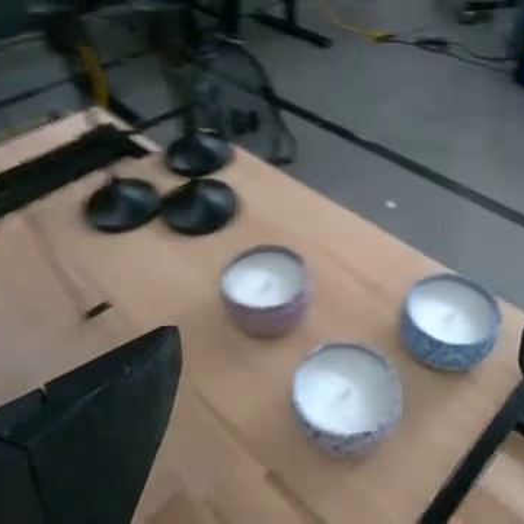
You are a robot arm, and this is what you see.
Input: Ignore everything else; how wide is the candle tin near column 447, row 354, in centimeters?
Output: around 5.9 cm
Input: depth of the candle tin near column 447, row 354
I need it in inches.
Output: around 10.9 in
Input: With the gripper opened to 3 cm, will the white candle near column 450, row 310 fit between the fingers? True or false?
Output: false
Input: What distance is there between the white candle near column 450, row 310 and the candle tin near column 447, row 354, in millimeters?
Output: around 32 mm
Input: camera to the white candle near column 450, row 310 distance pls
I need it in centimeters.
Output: around 29.8 cm
